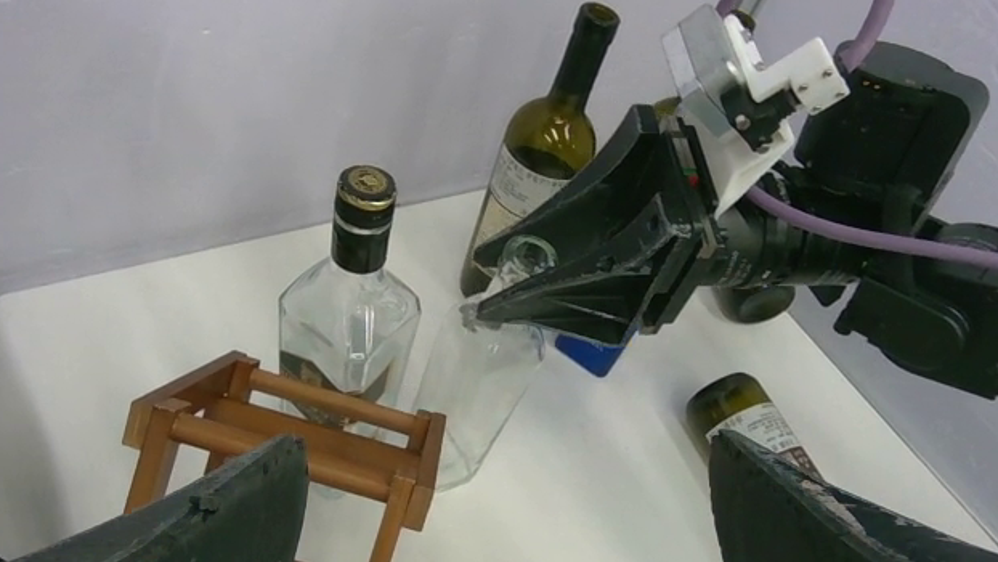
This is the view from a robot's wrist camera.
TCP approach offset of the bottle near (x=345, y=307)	7.2 inches.
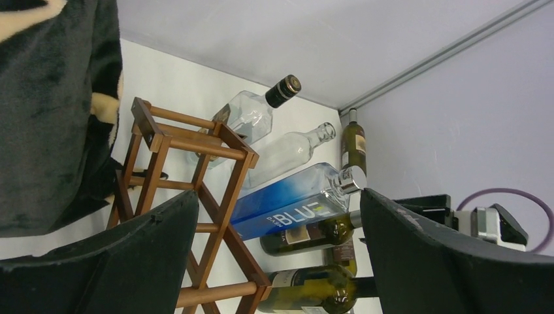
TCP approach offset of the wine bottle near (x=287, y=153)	9.5 inches.
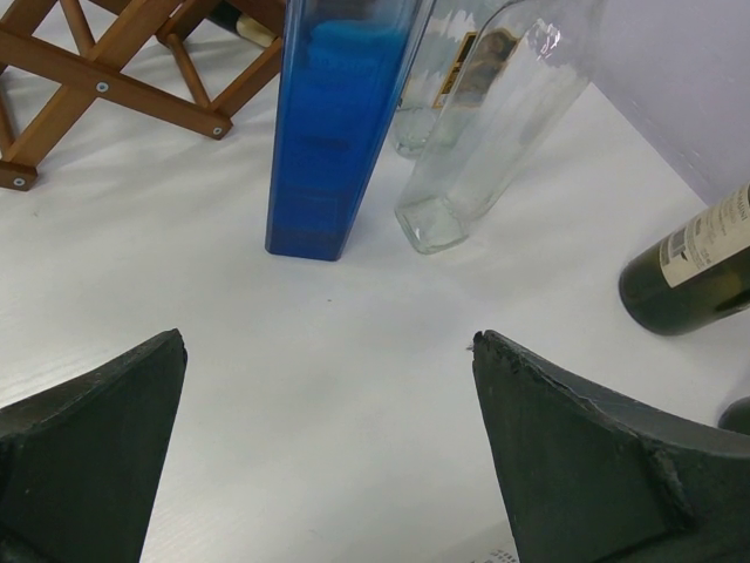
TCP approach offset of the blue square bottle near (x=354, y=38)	5.4 inches.
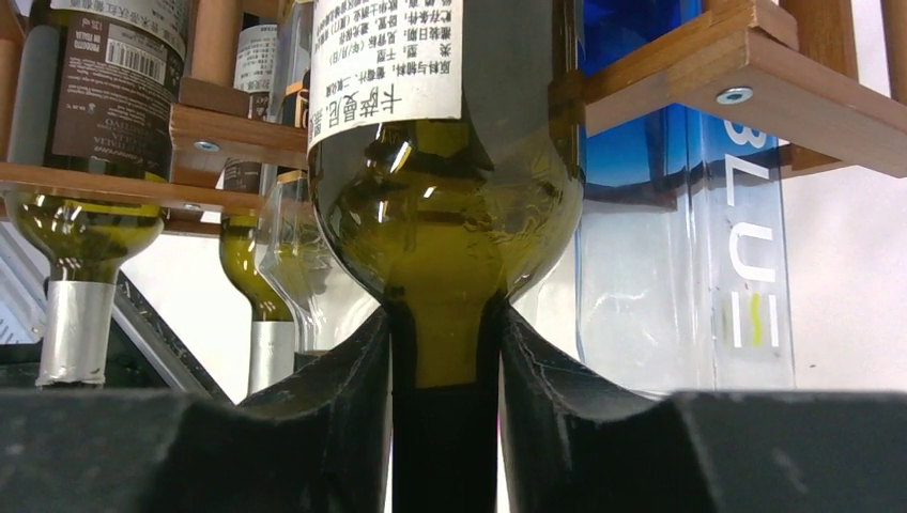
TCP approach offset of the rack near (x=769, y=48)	0.7 inches.
